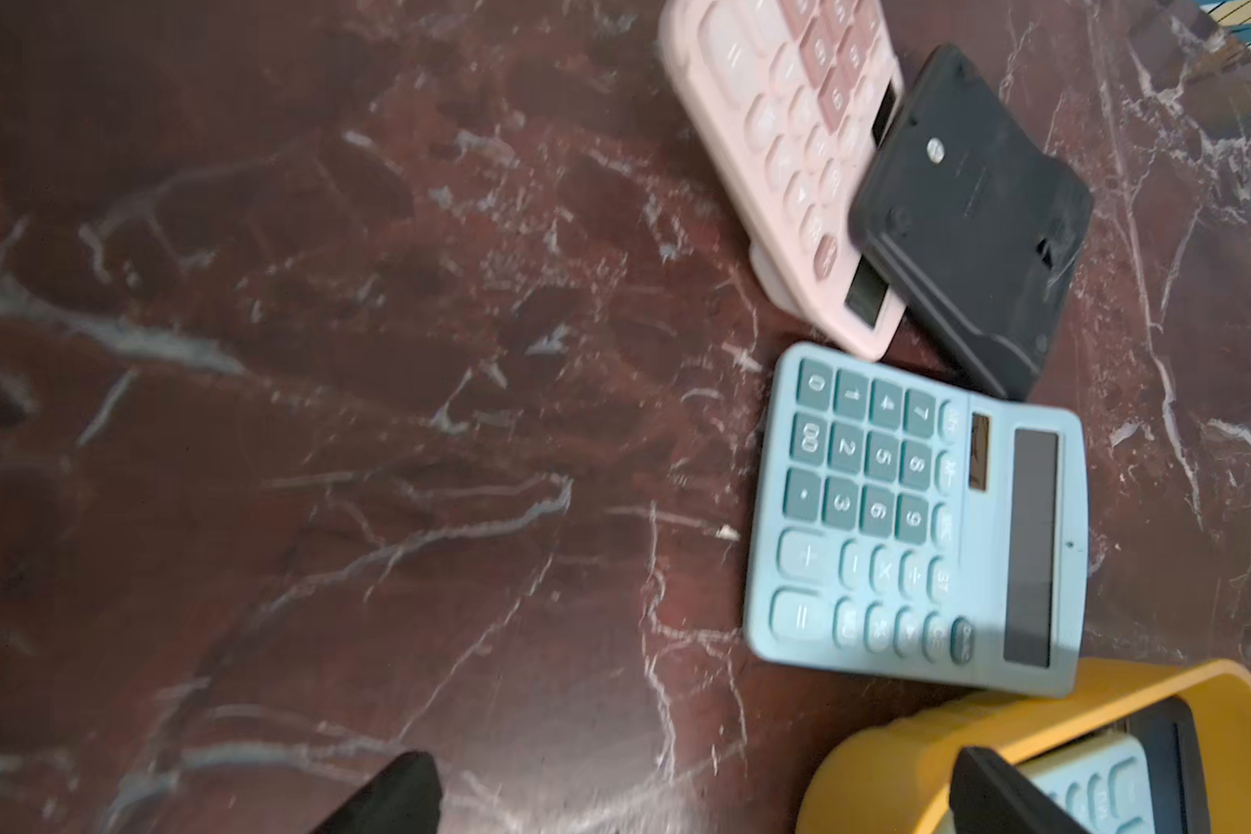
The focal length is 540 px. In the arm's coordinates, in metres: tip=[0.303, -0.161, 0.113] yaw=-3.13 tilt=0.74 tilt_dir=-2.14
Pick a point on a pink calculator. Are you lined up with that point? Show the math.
Pink calculator: at (778, 59)
Spot straight below the gripper: (563, 662)
Offset right in the image: about 0.052 m
Offset up in the image: about 0.187 m
Image right, in the arm's axes = (cos(yaw), sin(yaw)) = (cos(-3.13), sin(-3.13)) = (-1.000, -0.012)
Image up, in the arm's axes = (-sin(yaw), cos(yaw)) = (0.012, -1.000)
Move = offset right * image right + offset up * image up = 0.052 * (-1.000, -0.012) + 0.187 * (0.012, -1.000) = (-0.050, -0.188) m
New position = tip + move = (0.303, -0.161) + (-0.050, -0.188) = (0.253, -0.349) m
Distance to move = sqrt((-0.050)^2 + (-0.188)^2) = 0.195 m
Lined up (within 0.02 m)? 0.195 >= 0.02, so no
